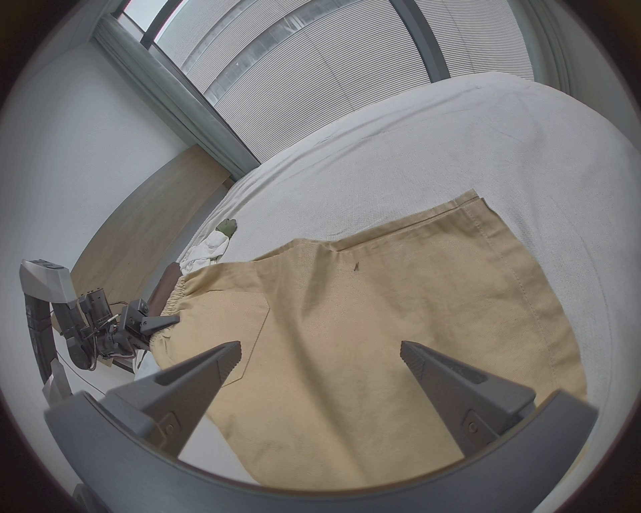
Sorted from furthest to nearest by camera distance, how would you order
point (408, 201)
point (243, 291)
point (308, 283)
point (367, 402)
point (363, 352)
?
point (243, 291) → point (408, 201) → point (308, 283) → point (363, 352) → point (367, 402)

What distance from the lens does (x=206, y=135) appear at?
942 millimetres

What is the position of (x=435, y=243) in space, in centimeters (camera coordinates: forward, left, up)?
(13.4, -10.2, 1.2)

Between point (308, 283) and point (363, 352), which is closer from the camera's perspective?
point (363, 352)

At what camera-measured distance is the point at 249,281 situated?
0.235 metres

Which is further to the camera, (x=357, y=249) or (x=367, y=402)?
(x=357, y=249)

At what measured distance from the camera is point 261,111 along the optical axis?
930mm

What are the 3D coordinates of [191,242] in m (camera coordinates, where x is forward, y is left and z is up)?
(0.807, 0.693, 0.082)

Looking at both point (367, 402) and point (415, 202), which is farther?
point (415, 202)

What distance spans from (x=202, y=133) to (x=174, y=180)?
401 millimetres

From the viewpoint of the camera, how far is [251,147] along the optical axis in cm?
114.3

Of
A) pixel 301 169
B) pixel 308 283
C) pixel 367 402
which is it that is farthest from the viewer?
pixel 301 169

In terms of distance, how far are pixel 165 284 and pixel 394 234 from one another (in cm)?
68.4

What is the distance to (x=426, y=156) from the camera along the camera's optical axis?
0.211m

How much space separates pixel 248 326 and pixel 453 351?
20.4cm

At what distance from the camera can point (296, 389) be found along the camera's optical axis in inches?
5.03

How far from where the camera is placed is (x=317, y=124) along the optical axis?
0.965 m

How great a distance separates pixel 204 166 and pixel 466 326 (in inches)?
60.81

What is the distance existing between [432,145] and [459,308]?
263mm

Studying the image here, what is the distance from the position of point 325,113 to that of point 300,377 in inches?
50.53

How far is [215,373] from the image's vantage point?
6.2cm

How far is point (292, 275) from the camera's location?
17.3cm

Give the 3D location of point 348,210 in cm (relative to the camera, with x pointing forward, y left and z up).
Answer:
(23.5, -4.0, 6.6)
